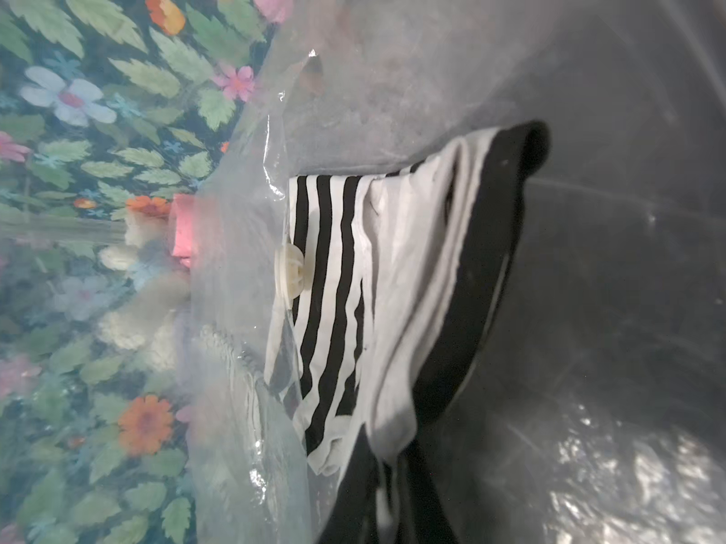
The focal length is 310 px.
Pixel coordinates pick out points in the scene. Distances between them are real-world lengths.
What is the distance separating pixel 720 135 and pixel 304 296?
0.223 m

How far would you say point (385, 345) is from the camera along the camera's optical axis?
0.087m

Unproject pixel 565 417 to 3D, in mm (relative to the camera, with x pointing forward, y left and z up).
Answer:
(114, -77, -51)

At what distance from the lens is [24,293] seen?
61.2cm

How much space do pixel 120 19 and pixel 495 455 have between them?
47.5 centimetres

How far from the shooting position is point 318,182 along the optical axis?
0.730 ft

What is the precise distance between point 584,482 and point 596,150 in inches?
4.43

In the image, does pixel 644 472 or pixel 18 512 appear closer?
pixel 644 472

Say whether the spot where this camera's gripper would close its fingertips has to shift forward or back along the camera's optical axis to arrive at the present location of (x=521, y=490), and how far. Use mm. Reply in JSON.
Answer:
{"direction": "forward", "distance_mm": 30}

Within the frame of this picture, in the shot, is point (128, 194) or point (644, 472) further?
point (128, 194)

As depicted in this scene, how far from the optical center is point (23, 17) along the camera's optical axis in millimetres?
303

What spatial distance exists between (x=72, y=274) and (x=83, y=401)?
0.239m

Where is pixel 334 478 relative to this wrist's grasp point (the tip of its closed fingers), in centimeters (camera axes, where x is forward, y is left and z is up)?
(13.7, 2.5, -9.6)

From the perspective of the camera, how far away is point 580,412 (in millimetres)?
110

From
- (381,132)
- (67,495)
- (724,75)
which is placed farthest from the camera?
(67,495)

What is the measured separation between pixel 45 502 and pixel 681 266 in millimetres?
878

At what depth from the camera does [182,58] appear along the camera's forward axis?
36.0cm

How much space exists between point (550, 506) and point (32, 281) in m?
0.876

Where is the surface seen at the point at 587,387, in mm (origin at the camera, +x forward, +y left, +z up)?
(108, -82, -39)

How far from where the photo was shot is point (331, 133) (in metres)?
0.245

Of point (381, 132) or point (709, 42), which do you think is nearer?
point (709, 42)

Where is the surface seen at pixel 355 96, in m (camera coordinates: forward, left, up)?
(0.219, 0.005, 0.119)

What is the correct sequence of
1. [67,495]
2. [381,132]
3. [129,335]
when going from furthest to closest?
[67,495]
[129,335]
[381,132]

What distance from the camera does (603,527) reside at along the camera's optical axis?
10.4 cm

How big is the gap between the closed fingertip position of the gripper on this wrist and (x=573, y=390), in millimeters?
76

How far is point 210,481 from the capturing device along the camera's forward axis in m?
0.520

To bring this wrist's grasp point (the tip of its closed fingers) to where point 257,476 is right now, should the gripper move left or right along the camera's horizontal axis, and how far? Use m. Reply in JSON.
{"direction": "left", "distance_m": 0.124}
